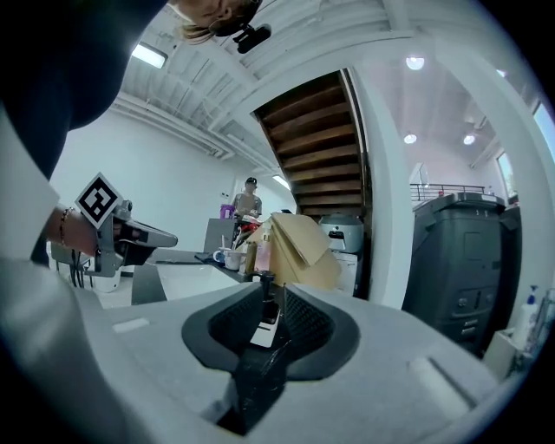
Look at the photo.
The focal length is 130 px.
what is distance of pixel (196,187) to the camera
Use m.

I'd say 2.275 meters.

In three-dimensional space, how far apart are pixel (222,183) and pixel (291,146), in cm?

Straight line: 173.1 centimeters.

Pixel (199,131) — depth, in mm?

1844 millimeters from the camera.

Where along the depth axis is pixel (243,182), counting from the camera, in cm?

308.4 centimeters, roughly.

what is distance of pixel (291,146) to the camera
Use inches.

I'd estimate 65.8 inches.

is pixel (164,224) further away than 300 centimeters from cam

No

